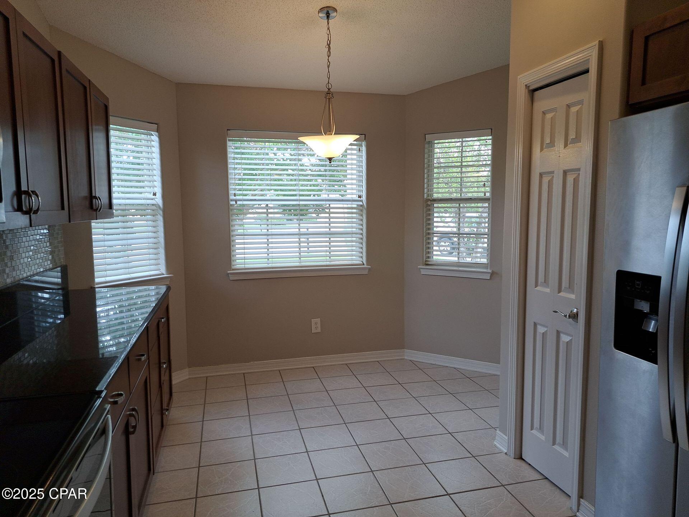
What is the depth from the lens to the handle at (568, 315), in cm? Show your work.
Opposite edges: (552, 310), (578, 315)
Real span parallel to the image plane ≈ 12.5 cm
Span in pixels = sqrt((578 - 552)^2 + (315 - 310)^2) = 26 px
Focal length ≈ 480 px
Distance = focal length * real span / span in pixels = 480 * 12.5 / 26 = 230.8 cm
